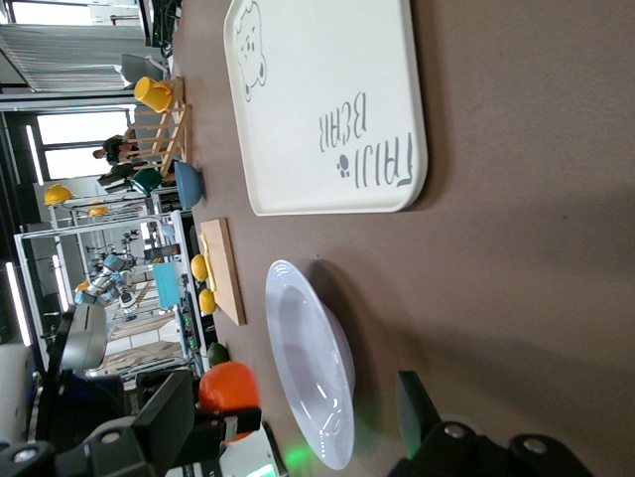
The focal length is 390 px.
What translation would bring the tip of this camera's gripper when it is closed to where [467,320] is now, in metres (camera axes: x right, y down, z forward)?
(0.097, -0.013, 0.060)

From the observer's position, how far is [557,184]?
0.528ft

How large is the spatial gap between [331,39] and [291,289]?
0.825ft

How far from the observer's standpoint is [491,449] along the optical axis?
10.5 cm

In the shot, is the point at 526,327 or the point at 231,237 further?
the point at 231,237

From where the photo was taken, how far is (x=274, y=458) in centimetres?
77.5

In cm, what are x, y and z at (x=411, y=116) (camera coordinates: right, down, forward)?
(5.3, -7.2, 22.4)

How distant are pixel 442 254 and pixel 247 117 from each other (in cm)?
38.6

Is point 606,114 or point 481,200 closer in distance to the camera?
point 606,114

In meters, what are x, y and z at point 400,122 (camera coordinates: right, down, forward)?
(0.051, -0.074, 0.241)

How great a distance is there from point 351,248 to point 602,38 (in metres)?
0.227

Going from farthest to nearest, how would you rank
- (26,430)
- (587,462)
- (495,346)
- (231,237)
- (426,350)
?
(231,237) → (26,430) → (426,350) → (495,346) → (587,462)

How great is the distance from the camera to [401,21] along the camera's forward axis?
0.715 feet

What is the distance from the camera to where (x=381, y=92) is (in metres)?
0.252

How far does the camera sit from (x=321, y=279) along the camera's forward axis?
0.409m

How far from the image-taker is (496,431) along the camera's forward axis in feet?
0.715

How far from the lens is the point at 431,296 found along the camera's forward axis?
0.820ft

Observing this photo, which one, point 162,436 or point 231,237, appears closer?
point 162,436

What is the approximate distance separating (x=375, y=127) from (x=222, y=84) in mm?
470

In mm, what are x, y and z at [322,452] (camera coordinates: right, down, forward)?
(3, 220, 395)

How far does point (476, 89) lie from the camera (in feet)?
0.621

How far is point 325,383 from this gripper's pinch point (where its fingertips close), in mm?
281

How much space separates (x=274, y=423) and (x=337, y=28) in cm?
71.7

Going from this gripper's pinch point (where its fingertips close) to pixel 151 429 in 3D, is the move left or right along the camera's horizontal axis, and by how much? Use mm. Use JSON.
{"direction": "left", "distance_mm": 40}

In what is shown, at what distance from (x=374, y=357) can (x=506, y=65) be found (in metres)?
0.245

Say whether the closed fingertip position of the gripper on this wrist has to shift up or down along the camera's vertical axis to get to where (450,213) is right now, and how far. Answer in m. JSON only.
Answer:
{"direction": "up", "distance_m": 0.075}

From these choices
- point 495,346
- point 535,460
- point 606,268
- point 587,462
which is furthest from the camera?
point 495,346
